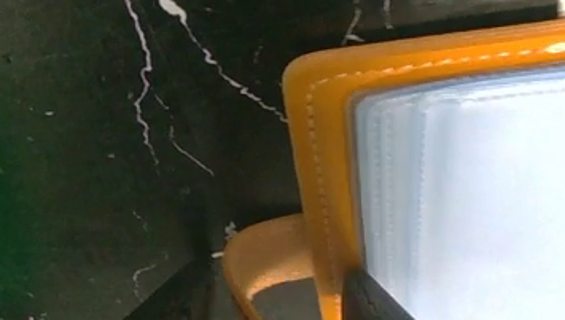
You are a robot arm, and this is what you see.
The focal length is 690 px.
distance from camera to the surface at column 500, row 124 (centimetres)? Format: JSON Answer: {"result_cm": 11}
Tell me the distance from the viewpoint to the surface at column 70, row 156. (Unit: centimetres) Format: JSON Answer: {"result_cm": 12}
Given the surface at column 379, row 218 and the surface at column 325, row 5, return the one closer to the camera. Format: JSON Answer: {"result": "surface at column 325, row 5"}
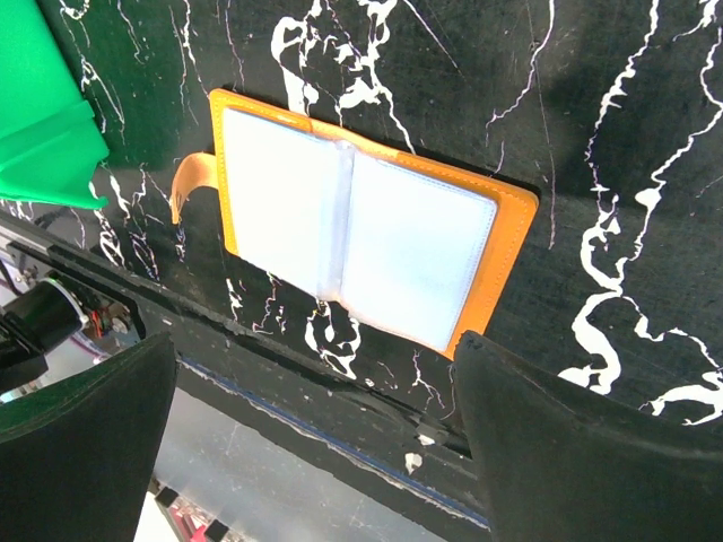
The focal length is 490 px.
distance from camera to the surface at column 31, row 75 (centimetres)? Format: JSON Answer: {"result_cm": 26}
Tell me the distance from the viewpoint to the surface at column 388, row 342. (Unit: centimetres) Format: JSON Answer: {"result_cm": 29}
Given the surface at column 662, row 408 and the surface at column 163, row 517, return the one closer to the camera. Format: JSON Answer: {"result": "surface at column 662, row 408"}
